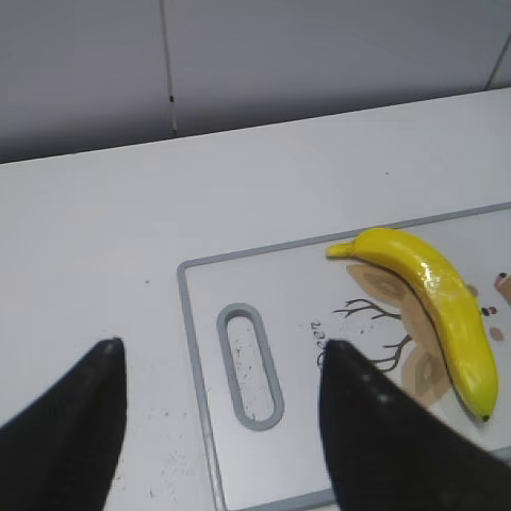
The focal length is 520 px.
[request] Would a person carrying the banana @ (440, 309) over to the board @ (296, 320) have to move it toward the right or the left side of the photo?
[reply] left
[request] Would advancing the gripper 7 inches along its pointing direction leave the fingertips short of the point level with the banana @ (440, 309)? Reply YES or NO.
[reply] YES
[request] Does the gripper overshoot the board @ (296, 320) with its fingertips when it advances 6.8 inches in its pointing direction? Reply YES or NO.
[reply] NO
